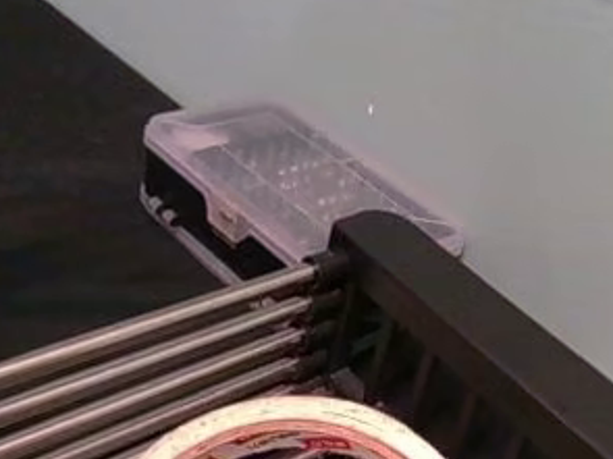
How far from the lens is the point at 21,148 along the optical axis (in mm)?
511

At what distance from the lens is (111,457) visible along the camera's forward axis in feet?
0.997

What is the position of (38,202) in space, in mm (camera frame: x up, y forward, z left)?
(13, 464, 138)

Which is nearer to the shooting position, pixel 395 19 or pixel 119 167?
pixel 395 19

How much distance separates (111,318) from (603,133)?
234mm

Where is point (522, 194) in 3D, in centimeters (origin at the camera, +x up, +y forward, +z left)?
(1.7, 37.8, -10.1)

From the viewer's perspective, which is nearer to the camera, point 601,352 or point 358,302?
point 358,302

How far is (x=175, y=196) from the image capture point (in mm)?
441

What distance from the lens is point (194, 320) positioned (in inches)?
11.35

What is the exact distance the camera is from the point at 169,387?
11.77 inches

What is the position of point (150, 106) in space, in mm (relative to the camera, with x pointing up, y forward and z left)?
(81, 585, 101)

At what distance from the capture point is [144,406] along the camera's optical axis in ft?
0.968

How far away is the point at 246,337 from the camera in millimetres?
313

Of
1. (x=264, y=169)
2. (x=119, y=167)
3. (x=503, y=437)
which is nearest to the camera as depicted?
(x=503, y=437)

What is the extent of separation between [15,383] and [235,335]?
3.03 inches

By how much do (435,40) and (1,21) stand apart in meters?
0.389

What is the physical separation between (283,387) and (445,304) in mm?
89

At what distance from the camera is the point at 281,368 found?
0.335m

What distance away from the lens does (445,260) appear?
0.312 meters

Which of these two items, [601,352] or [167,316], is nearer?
[167,316]

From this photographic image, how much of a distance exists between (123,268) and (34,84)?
0.701 ft

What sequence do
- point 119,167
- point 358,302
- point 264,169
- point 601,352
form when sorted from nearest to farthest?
point 358,302 → point 601,352 → point 264,169 → point 119,167

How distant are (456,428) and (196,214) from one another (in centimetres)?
19.1
